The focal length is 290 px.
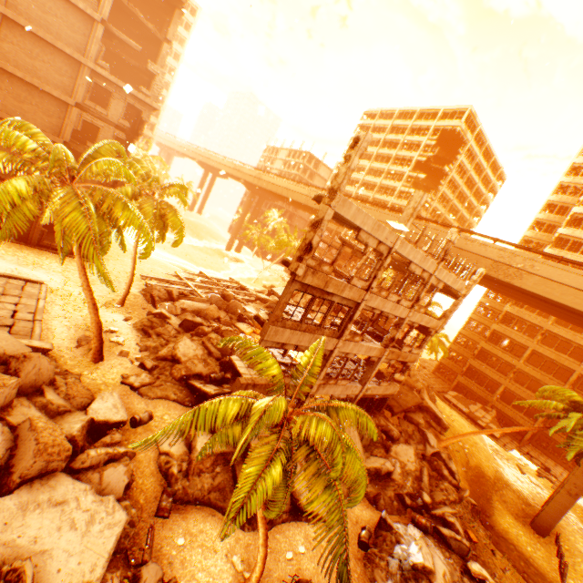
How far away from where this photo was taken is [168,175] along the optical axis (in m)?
77.8

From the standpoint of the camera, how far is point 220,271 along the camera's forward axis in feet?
192

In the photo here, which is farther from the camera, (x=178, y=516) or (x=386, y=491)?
(x=386, y=491)

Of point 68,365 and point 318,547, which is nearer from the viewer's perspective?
point 318,547

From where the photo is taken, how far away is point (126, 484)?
10938 mm

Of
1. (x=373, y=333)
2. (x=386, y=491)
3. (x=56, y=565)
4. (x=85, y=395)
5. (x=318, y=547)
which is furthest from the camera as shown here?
(x=373, y=333)

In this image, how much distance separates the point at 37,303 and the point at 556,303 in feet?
128

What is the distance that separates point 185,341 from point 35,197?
34.5 feet

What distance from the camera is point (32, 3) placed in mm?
19703

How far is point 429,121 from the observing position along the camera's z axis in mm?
54094

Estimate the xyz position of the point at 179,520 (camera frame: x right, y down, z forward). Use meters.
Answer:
(-4.31, 8.85, 11.26)

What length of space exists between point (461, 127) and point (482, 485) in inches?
2067

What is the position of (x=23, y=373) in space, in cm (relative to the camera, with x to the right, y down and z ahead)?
(-1024, 315, 1112)

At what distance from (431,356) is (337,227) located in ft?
118

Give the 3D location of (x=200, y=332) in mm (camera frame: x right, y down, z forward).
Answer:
(-6433, 2942, 20688)

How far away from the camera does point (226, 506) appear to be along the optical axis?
12.0m

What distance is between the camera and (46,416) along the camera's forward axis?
35.5 ft

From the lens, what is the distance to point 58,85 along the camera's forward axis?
72.2 ft

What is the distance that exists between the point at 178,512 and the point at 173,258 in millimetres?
45059

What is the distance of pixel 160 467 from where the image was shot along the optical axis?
484 inches

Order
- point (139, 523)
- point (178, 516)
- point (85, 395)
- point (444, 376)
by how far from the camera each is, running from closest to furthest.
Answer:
point (139, 523) → point (178, 516) → point (85, 395) → point (444, 376)

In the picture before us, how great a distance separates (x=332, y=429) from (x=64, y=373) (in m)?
13.8

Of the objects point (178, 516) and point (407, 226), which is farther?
point (407, 226)
